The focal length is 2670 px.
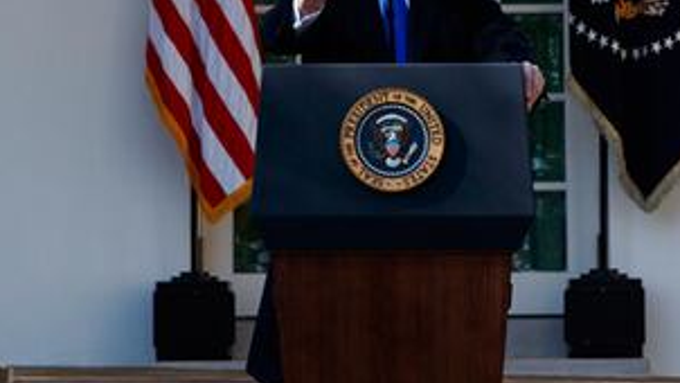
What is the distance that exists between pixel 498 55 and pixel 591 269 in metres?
6.41

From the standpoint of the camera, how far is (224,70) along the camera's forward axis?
1334cm

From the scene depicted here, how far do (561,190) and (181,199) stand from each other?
1.95 meters

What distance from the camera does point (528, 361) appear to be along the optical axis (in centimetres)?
1328

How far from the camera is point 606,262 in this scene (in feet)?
44.1

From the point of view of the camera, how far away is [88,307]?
13.6 m

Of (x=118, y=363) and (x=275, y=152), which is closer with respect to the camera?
(x=275, y=152)

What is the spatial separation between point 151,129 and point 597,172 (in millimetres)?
2292

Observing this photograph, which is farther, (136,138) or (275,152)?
(136,138)

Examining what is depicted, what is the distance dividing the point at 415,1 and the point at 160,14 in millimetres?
6065

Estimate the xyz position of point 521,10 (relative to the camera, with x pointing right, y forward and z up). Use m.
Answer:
(0.94, 13.78, 0.94)

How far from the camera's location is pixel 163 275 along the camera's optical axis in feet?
44.7

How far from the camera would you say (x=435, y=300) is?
656 centimetres

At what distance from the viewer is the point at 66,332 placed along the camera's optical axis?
13.6 m

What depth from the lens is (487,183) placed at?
21.4ft

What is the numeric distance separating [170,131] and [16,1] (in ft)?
3.61

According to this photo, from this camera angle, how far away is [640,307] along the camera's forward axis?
43.6 ft

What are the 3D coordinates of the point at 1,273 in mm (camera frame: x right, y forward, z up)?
(-1732, 13705, -420)

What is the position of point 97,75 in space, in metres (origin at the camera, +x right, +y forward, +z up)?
(-1.24, 13.67, 0.59)

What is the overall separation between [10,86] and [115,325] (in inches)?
53.0
